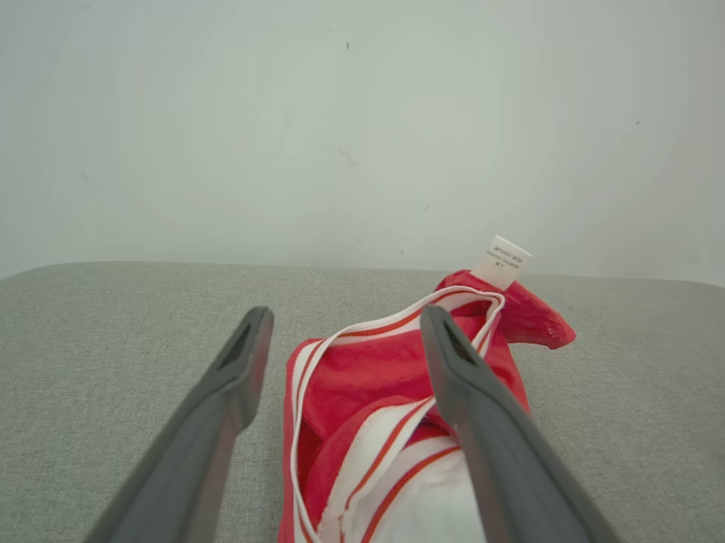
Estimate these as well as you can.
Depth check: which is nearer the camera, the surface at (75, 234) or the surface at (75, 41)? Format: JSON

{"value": "surface at (75, 41)"}

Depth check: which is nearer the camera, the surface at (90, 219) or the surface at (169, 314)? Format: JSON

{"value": "surface at (169, 314)"}

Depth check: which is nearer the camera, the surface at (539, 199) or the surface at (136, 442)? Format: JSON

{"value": "surface at (136, 442)"}

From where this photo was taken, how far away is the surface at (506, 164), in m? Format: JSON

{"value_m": 0.705}

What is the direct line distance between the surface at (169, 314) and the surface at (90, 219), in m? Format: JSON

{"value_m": 0.417}

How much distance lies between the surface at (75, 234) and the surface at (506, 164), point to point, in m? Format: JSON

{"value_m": 0.774}

